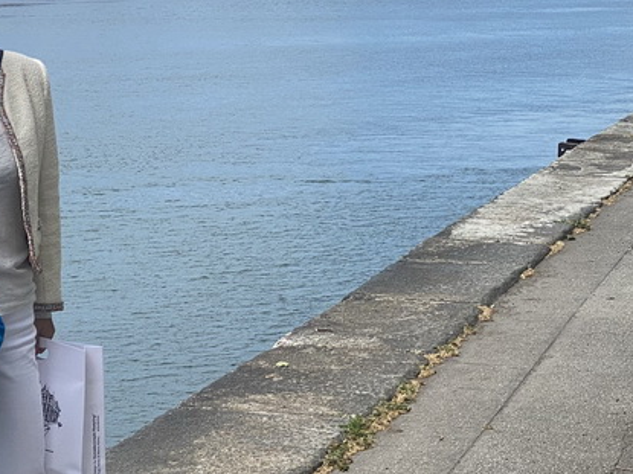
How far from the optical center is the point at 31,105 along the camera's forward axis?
378 centimetres

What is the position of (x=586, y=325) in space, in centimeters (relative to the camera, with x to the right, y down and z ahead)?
(124, 41, 793)

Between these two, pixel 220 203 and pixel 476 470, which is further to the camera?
pixel 220 203

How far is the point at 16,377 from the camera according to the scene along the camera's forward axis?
378 cm

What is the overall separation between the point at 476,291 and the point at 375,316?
69cm

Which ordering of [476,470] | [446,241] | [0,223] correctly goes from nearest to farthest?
[0,223] < [476,470] < [446,241]

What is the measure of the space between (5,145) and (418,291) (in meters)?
5.09

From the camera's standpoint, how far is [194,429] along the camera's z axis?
20.5ft

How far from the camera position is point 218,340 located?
1503 centimetres

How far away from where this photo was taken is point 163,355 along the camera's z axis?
47.7 ft

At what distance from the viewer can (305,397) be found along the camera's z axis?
666 cm

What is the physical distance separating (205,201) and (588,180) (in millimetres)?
12465

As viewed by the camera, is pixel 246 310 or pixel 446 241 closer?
pixel 446 241

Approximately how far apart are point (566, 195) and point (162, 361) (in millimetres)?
3972

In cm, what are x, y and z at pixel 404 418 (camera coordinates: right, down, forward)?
(33, 67, 641)

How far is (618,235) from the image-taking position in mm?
10515

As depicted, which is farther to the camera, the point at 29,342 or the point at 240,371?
the point at 240,371

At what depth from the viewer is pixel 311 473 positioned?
5717mm

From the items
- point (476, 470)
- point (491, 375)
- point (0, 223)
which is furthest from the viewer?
point (491, 375)

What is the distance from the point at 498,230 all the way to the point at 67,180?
18.1m

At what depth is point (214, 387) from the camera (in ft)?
22.7

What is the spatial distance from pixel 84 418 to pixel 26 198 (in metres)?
0.52

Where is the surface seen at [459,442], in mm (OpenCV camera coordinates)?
(501, 719, 6044)
